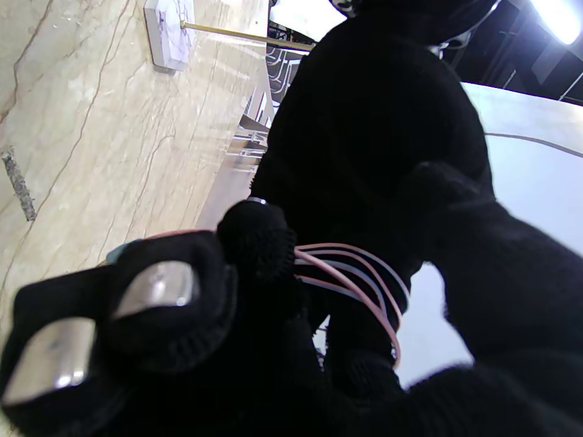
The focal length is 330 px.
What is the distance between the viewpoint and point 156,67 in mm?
334

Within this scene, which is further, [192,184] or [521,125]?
[521,125]

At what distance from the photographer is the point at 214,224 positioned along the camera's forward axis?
2.073ft

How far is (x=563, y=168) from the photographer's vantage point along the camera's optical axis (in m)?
1.013

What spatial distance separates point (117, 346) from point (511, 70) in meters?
4.507

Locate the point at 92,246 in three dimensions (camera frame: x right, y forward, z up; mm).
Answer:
(-177, 284, -25)

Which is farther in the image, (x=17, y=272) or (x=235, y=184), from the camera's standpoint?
(x=235, y=184)

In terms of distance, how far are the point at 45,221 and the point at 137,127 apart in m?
0.137

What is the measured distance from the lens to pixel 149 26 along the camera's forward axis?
29.8cm

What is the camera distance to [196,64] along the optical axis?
1.441 ft

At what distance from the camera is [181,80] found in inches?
15.76

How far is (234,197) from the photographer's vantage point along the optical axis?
0.702 metres

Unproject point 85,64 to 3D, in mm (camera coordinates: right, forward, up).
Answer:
(-148, 229, 111)

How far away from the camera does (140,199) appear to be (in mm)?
360

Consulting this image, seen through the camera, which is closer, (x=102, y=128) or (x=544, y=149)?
(x=102, y=128)

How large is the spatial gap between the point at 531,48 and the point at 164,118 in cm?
415.2

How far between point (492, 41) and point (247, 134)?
4.076 metres

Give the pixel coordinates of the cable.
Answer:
(370, 295)
